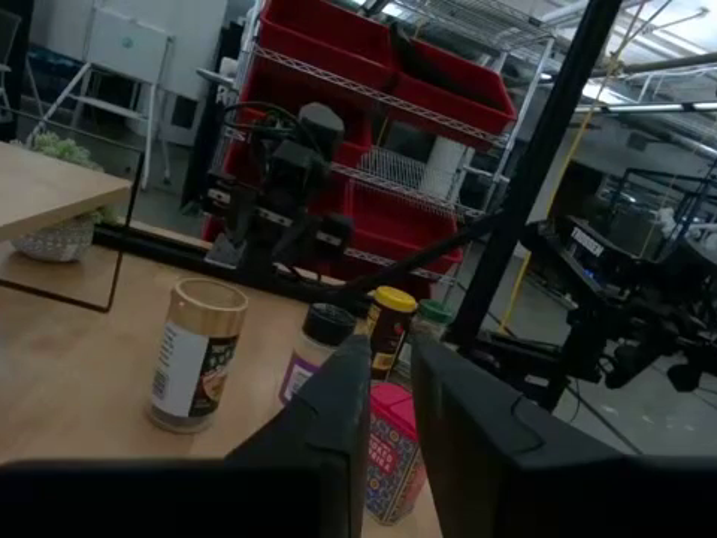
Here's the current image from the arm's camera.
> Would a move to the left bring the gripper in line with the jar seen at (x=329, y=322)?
Yes.
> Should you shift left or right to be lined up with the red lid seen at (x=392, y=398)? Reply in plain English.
To bring the tool in line with the red lid seen at (x=392, y=398), nudge it right.
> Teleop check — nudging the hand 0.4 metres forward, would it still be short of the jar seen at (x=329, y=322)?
No.
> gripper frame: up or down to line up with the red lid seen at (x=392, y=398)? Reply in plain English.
For pointing at the red lid seen at (x=392, y=398), the required vertical shift in gripper coordinates is down.
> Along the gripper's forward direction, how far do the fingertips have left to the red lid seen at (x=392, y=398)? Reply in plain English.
The gripper's remaining advance to be level with the red lid seen at (x=392, y=398) is 8.9 inches.
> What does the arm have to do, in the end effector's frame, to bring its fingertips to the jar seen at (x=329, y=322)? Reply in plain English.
In the end effector's frame, the offset from the fingertips to the jar seen at (x=329, y=322) is 1.0 inches to the left, 4.8 inches down and 10.7 inches forward.
